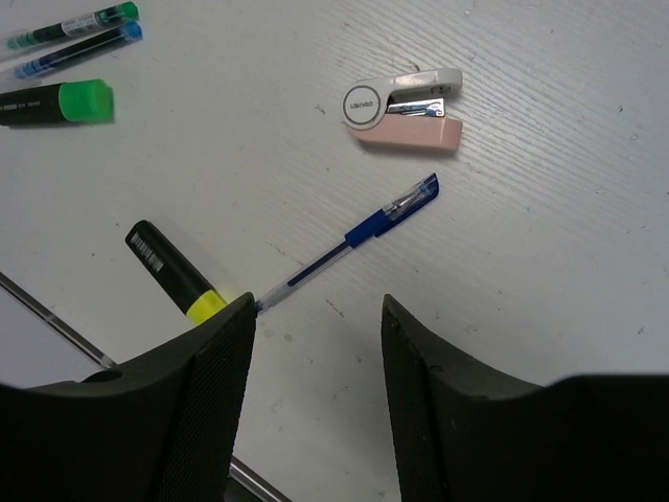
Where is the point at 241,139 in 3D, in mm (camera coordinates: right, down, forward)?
(-62, -78, 271)

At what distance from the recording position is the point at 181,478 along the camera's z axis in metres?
0.077

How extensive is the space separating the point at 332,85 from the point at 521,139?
0.376 ft

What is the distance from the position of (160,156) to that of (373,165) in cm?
15.4

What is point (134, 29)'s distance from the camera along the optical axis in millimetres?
278

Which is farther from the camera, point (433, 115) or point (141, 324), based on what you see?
point (141, 324)

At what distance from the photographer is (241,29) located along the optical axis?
262mm

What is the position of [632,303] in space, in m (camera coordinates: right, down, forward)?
(0.162, 0.025, 0.220)

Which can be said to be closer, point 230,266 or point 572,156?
point 572,156

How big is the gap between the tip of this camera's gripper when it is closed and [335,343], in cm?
12.8

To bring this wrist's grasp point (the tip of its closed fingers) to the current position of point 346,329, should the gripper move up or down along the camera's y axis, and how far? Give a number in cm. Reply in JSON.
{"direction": "down", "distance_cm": 3.1}

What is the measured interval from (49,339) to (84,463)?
35.6 centimetres

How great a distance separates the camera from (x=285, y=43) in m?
0.255

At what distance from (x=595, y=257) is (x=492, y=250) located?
0.053 meters

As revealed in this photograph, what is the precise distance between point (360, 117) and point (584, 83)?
120mm

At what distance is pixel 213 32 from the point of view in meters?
0.267

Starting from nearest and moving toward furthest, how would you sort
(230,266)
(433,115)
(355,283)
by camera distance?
(433,115) → (355,283) → (230,266)

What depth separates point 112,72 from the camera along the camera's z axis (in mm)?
292

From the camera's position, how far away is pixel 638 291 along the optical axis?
0.719 feet

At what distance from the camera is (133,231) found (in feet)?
0.954

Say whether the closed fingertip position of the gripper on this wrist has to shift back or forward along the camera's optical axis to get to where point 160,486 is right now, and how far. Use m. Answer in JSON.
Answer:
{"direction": "back", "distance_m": 0.077}

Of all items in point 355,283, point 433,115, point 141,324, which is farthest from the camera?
point 141,324

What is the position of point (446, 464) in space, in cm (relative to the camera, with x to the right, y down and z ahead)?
(1.7, 3.2, 6.2)

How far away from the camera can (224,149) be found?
27.5 cm

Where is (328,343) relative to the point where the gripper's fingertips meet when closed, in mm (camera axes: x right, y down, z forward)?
(2, 41, 123)

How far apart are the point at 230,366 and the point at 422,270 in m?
0.163
